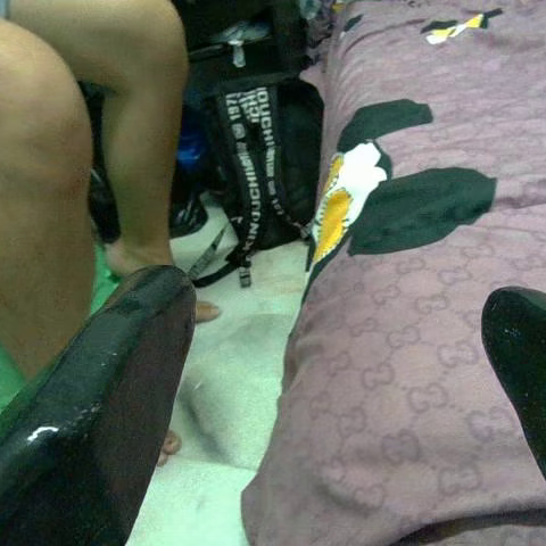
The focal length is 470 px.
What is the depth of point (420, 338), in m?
0.199
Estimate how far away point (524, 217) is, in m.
0.244
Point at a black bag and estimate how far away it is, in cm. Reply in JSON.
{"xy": [262, 122], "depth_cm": 96.1}
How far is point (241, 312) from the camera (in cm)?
91.3
